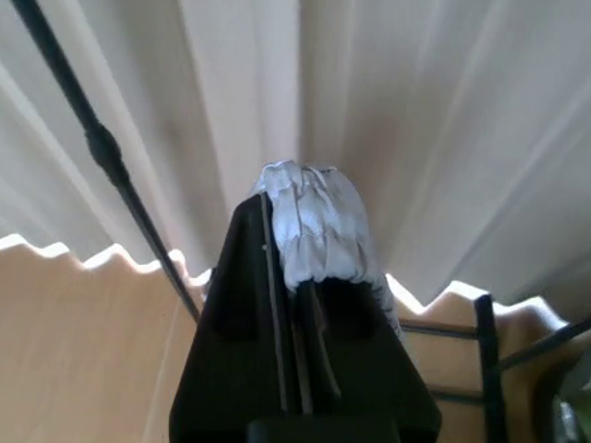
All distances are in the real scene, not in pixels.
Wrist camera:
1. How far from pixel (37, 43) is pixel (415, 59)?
Roughly 0.436 m in a straight line.
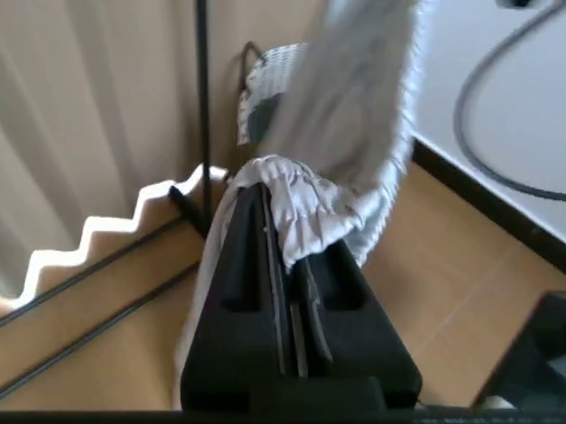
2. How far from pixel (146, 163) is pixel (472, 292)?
Roughly 1.012 m in a straight line.
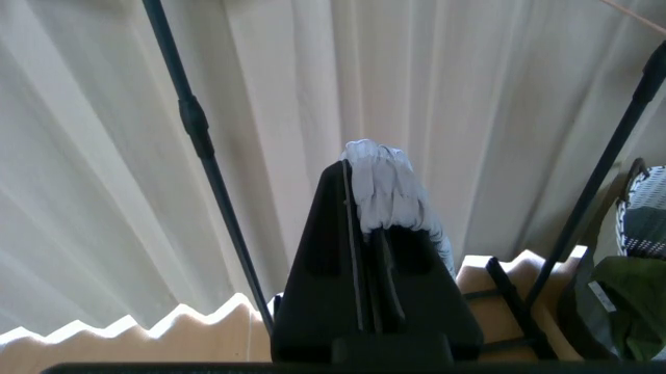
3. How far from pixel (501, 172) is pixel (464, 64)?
Roughly 0.359 m in a straight line.
